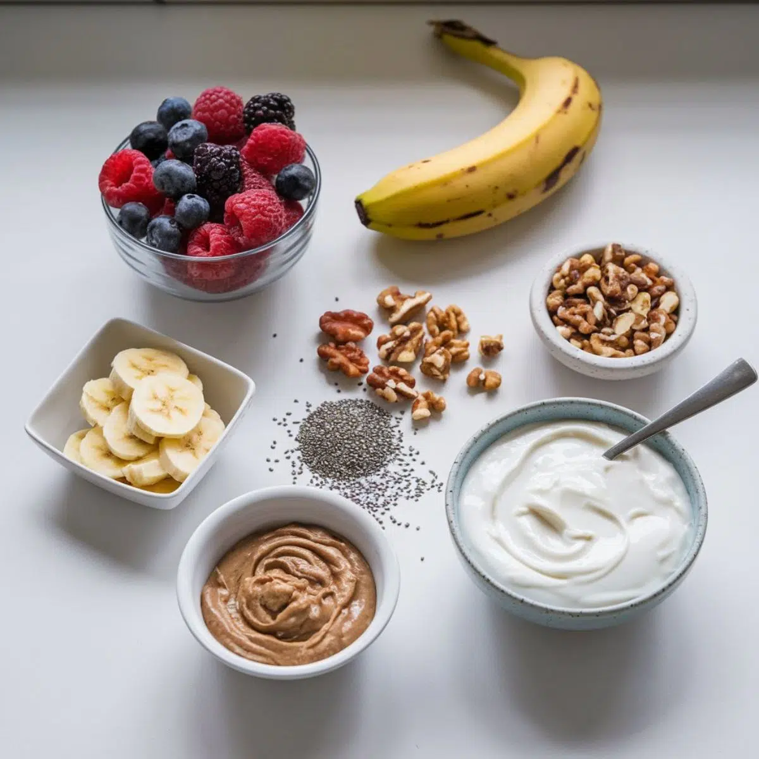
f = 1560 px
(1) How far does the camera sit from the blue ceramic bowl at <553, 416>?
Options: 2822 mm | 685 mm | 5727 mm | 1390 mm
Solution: 685 mm
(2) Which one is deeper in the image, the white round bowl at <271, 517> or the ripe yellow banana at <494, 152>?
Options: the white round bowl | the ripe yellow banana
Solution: the ripe yellow banana
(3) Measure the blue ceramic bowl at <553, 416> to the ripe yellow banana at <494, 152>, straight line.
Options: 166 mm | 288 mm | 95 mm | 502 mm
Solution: 166 mm
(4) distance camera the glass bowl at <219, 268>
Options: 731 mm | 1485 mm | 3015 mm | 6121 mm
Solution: 731 mm
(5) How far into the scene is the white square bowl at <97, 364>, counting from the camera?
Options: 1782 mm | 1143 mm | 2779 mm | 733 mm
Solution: 733 mm
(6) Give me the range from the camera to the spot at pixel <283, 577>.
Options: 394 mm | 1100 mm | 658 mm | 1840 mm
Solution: 658 mm
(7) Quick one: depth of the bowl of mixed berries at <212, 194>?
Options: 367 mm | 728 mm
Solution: 728 mm
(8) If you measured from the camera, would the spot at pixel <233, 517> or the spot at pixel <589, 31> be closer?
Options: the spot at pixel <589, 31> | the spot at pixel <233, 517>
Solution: the spot at pixel <233, 517>
